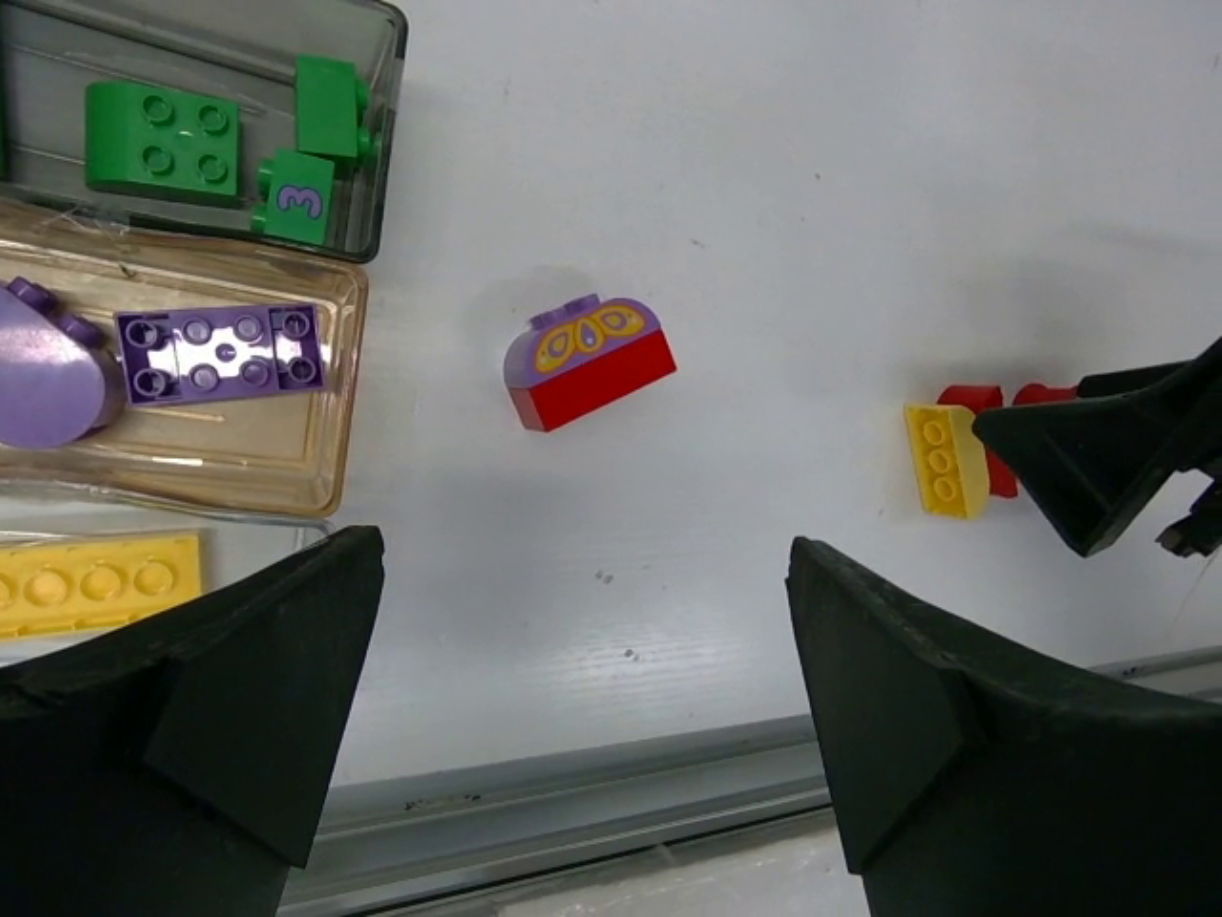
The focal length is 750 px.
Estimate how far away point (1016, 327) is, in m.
0.44
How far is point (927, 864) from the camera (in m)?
0.08
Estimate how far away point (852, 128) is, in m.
0.38
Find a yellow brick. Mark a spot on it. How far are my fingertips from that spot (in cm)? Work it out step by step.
Where the fingertips would meet: pixel (580, 549), depth ≈ 14.9 cm
Yellow brick: pixel (948, 453), depth ≈ 39.5 cm
Ahead = object depth - fingertip depth = 39.5 - 14.9 = 24.6 cm
Right of the fingertips ≈ 18.4 cm
Down from the fingertips ≈ -2.3 cm
Total distance = √(ahead² + right² + down²) = √(24.6² + 18.4² + (-2.3)²) = 30.8 cm
